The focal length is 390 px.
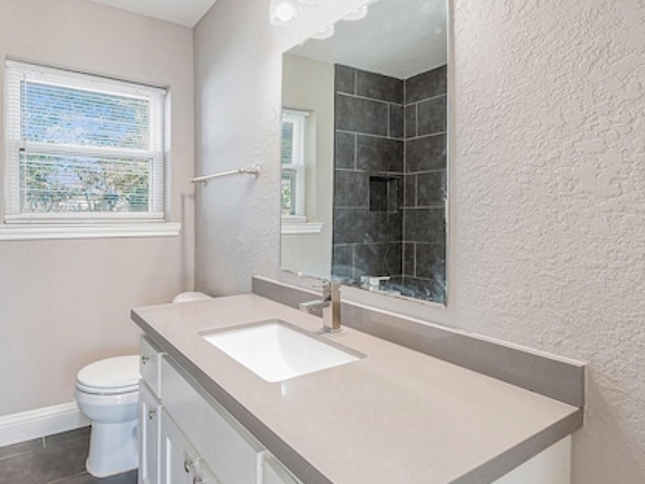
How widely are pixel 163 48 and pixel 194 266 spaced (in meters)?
1.39

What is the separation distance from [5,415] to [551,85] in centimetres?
263

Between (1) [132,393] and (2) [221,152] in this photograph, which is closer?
(1) [132,393]

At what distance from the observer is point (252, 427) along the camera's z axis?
0.77 metres

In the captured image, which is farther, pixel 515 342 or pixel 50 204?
pixel 50 204

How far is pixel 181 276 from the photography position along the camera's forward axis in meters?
2.42

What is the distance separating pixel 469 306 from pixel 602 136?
47cm

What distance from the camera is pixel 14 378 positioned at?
1.87m

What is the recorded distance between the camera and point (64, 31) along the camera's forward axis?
1871mm

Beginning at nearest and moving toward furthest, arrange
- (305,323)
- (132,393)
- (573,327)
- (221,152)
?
1. (573,327)
2. (305,323)
3. (132,393)
4. (221,152)

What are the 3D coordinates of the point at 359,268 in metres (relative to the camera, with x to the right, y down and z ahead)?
(0.11, 0.09, 1.40)

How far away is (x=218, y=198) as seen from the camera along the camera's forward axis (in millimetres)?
2153

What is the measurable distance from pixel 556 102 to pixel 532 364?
1.85ft

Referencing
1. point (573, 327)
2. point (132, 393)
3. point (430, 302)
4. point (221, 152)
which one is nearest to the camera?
point (573, 327)

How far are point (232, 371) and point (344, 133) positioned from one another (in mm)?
904

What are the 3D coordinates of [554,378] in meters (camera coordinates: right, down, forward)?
(0.47, 0.28, 0.94)

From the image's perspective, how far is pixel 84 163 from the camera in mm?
2051

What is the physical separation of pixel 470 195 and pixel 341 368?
0.55m

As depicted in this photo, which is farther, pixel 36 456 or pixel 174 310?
pixel 36 456

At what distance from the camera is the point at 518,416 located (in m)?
0.85

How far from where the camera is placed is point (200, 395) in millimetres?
1010

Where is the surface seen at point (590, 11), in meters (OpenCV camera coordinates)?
(0.52, -0.46, 0.85)

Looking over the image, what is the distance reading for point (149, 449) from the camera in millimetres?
1406
